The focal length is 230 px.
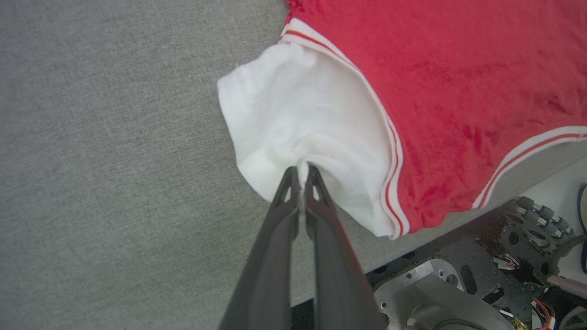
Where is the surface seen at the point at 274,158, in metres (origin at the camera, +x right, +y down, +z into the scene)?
(-0.012, 0.001, 0.138)

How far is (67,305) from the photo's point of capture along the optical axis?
0.128 meters

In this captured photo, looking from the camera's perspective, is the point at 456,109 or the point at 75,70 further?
the point at 456,109

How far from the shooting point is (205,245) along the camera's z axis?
0.141 metres

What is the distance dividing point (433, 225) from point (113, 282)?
0.213 m

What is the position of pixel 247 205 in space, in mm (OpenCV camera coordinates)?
(-29, 31, 144)

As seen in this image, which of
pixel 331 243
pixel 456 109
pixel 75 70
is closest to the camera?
pixel 331 243

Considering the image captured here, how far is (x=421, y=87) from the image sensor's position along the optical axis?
15.7cm

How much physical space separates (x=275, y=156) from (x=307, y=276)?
89 millimetres

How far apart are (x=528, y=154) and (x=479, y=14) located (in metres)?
0.121

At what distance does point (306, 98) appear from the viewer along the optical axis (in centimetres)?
13.8

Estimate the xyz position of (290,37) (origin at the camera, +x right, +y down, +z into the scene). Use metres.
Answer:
(-0.002, -0.071, 0.132)

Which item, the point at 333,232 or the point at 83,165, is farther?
the point at 83,165

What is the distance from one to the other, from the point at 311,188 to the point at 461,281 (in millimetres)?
480

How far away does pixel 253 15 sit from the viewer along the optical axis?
0.139 m

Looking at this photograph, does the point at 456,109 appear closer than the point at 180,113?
No

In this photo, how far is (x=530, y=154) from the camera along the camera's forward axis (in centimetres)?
18.0

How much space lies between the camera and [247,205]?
0.144m

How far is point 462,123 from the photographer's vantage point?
0.160m

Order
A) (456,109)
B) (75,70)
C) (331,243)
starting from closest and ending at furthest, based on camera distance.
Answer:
1. (331,243)
2. (75,70)
3. (456,109)

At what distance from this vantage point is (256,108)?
0.134 metres

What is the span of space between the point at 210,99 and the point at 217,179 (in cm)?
5.0

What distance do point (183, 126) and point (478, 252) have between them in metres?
0.531
